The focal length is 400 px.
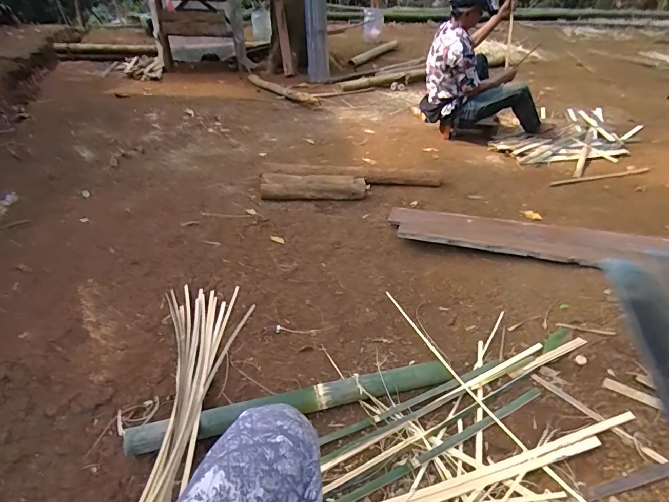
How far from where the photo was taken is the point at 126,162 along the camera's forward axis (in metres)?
2.42

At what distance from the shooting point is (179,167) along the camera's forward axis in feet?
7.24

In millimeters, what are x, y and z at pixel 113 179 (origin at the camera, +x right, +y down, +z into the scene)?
(-1194, -387, 2149)

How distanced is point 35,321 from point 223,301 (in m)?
0.56

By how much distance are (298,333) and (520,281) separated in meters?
0.75

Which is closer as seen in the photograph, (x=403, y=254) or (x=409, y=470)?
(x=409, y=470)

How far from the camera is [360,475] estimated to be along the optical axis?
0.81 meters

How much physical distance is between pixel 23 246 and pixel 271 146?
139.2 centimetres

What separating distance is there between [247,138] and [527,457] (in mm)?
2325

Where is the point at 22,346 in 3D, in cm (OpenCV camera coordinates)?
(-89.2, 27.2, 113.5)

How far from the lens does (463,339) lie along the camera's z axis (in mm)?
1121

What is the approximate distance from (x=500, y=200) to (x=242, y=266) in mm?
1210

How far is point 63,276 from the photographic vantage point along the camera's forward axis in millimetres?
1458

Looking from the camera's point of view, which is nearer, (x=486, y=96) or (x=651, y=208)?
(x=651, y=208)

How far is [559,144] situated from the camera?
2.44 metres

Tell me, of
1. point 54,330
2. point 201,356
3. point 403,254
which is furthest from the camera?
point 403,254

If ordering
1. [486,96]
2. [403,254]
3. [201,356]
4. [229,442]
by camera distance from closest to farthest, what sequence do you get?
1. [229,442]
2. [201,356]
3. [403,254]
4. [486,96]

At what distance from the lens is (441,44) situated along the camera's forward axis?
220.2 cm

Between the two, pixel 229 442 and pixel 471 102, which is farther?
pixel 471 102

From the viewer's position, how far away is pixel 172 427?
0.82 metres

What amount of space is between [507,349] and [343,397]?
472mm

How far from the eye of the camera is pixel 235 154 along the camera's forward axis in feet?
8.28

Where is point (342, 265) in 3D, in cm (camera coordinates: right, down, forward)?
(2.8, 5.2, 141.9)
